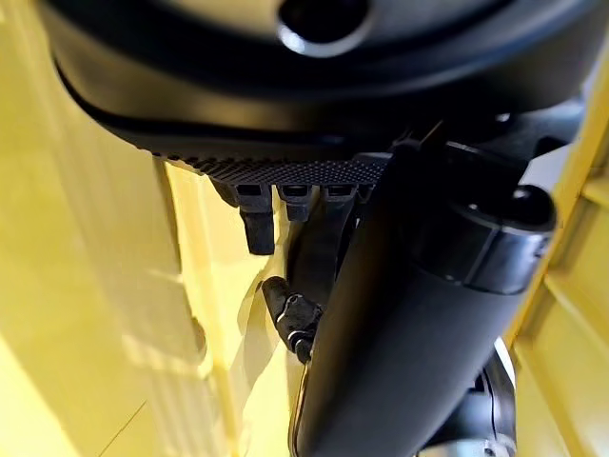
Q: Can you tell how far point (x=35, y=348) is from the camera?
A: roughly 0.121 metres
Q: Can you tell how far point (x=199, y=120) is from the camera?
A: roughly 0.061 metres
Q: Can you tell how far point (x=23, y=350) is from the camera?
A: roughly 0.117 metres
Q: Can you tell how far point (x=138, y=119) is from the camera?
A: roughly 0.062 metres
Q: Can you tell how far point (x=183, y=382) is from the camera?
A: roughly 0.164 metres
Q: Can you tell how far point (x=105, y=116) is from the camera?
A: roughly 0.062 metres
